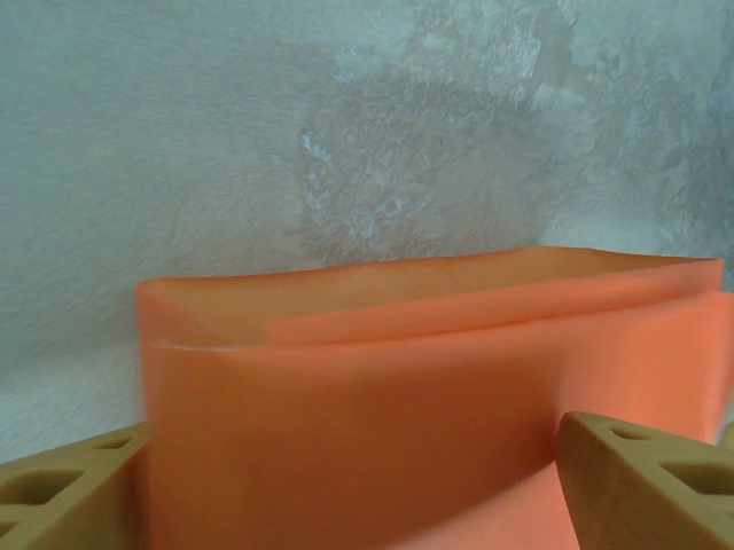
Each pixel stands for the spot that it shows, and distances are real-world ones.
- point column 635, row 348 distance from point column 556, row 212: 3.7 inches
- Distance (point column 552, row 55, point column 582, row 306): 4.7 inches
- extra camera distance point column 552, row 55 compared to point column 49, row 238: 2.7 inches
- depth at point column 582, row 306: 4.3 inches
